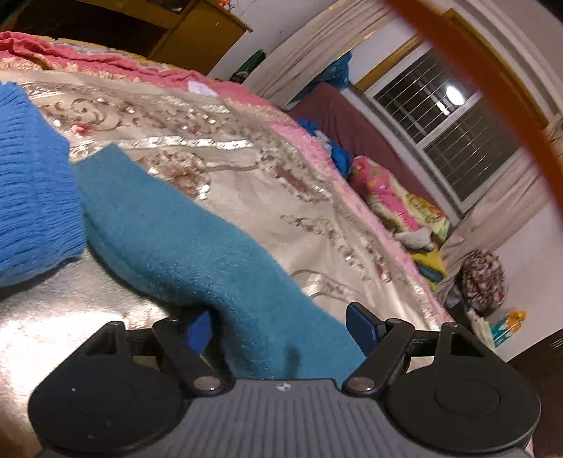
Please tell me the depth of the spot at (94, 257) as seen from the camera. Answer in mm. 132 mm
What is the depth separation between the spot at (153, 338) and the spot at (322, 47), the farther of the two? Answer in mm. 1499 mm
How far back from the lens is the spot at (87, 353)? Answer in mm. 66 mm
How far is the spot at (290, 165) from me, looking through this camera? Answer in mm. 584 mm
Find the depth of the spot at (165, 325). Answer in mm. 92 mm
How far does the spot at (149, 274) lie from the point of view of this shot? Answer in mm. 130 mm
